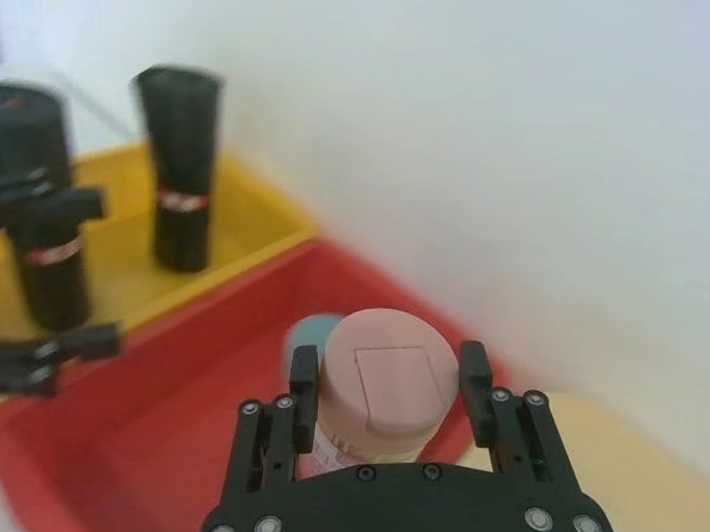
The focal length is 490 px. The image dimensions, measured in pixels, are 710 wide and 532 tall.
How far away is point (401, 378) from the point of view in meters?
0.158

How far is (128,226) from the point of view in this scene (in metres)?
0.423

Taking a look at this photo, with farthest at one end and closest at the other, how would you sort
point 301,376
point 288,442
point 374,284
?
point 374,284 > point 301,376 > point 288,442

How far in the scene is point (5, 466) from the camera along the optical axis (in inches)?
8.32

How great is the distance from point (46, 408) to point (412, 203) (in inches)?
9.90

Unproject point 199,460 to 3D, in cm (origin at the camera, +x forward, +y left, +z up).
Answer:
(29.9, 9.4, -11.8)

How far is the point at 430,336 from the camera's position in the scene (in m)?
0.168

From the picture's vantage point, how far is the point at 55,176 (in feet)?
0.843

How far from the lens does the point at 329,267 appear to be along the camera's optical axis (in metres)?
0.370

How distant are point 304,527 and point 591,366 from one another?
26.2 cm

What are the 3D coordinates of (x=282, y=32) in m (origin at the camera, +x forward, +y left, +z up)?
(0.375, 0.056, 0.181)

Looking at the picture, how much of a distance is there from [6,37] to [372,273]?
0.717m

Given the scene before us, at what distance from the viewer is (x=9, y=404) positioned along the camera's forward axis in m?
0.230

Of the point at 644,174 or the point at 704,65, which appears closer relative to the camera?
the point at 704,65

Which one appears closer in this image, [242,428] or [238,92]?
[242,428]

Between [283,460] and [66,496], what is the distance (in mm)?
210

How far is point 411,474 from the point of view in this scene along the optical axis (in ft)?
0.356
